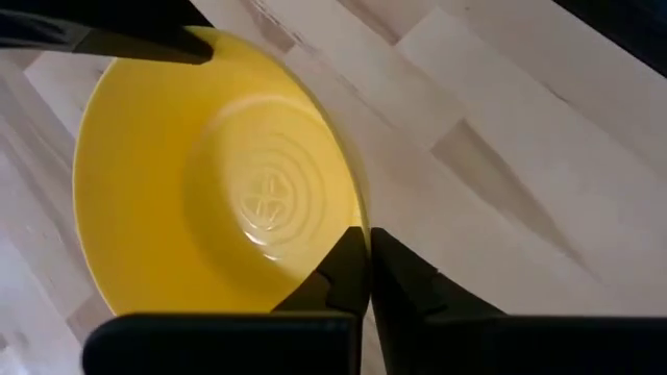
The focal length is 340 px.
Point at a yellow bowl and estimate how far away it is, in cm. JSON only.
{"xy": [216, 199], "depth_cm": 14.9}
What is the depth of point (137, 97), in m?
0.12
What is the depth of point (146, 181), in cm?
14.4
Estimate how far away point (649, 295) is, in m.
0.19
